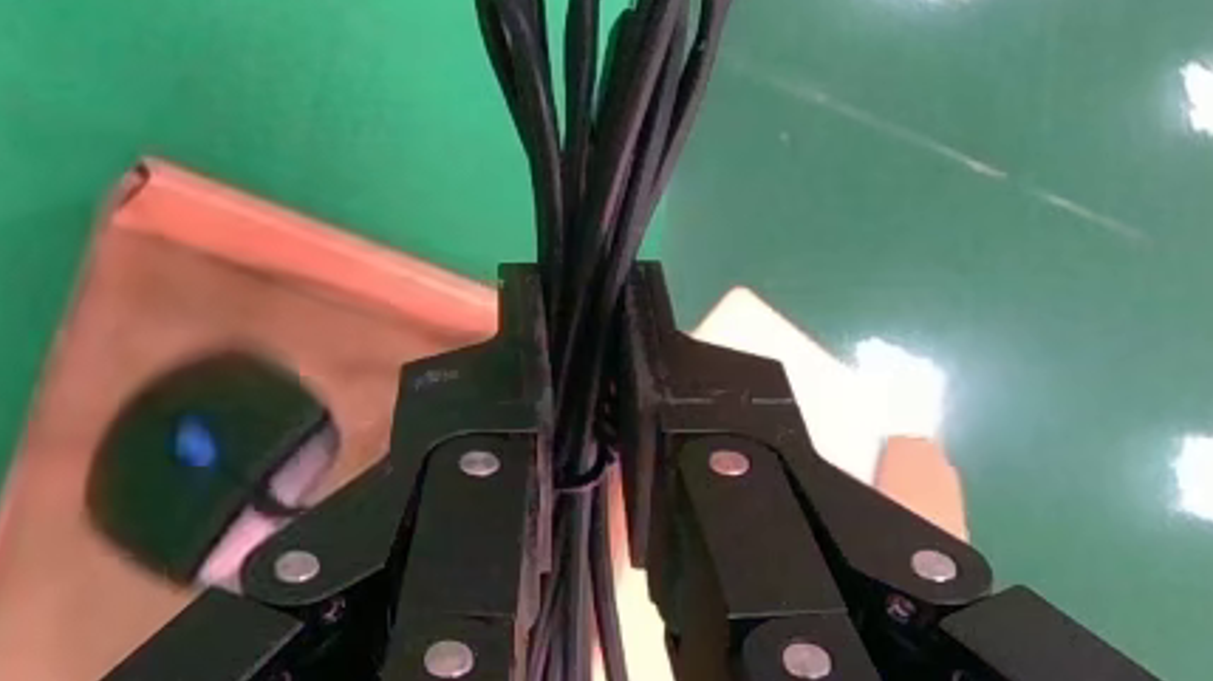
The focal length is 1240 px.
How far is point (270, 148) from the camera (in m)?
0.42
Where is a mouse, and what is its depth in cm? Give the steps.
Position in the image: (216, 453)
Endpoints: (132, 555), (285, 369)
Apparent span = √((285 − 132)² + (555 − 369)²) = 241 px
Real span ≈ 7.1 cm
Depth = focal length × real span / apparent span = 1240 × 7.1 / 241 = 36.5 cm
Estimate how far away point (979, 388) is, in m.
0.58
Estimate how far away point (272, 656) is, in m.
0.09
